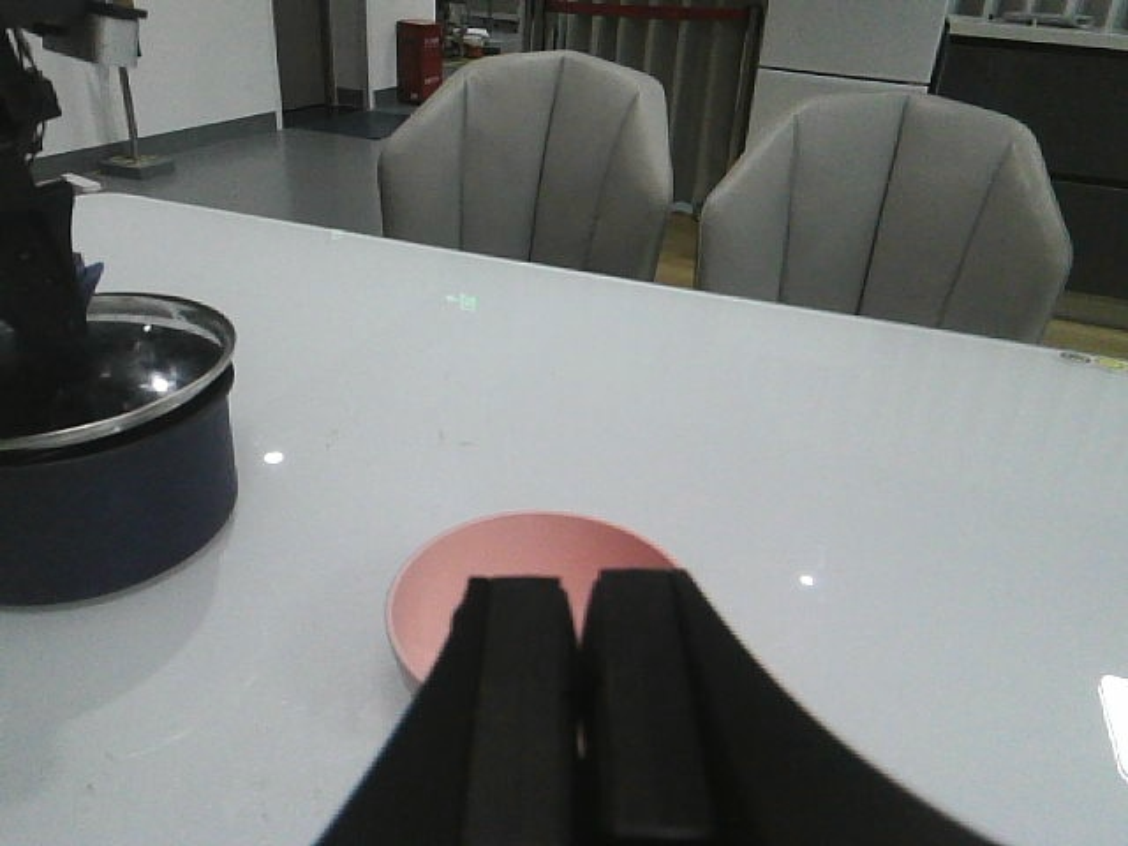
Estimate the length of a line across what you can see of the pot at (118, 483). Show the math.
True size ≈ 17.2 cm
Opposite edges: (118, 295), (118, 589)
Size in pixels = 589 − 295 = 294 px
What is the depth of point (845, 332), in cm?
83.2
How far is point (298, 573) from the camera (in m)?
0.469
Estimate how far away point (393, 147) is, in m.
1.336
